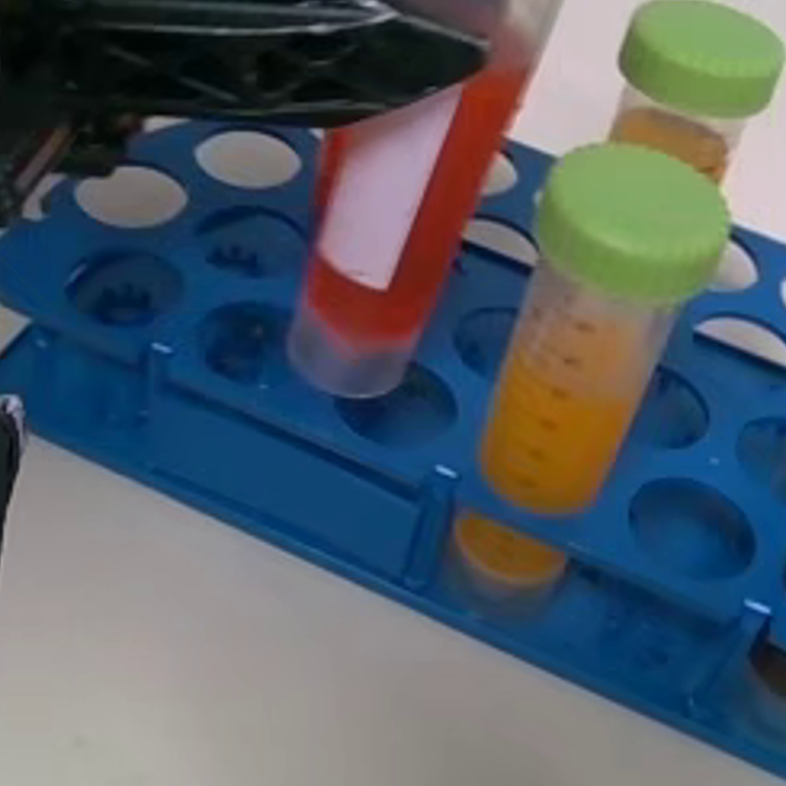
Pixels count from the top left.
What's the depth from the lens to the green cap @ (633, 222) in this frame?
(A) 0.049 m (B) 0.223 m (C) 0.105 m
(B) 0.223 m
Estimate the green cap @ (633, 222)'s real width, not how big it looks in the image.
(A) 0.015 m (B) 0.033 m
(B) 0.033 m
